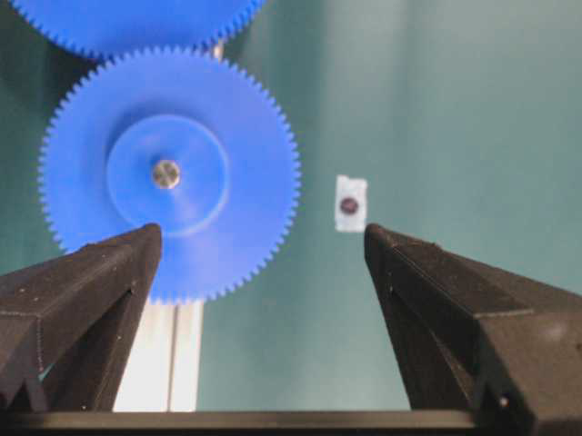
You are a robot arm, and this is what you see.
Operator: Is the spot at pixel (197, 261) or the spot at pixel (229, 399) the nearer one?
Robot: The spot at pixel (197, 261)
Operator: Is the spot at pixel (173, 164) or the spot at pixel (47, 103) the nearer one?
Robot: The spot at pixel (173, 164)
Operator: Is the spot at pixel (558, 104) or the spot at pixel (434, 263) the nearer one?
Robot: The spot at pixel (434, 263)
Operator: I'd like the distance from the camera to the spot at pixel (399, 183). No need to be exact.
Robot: 34 centimetres
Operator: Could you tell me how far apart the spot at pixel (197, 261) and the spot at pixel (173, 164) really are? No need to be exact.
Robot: 5 centimetres
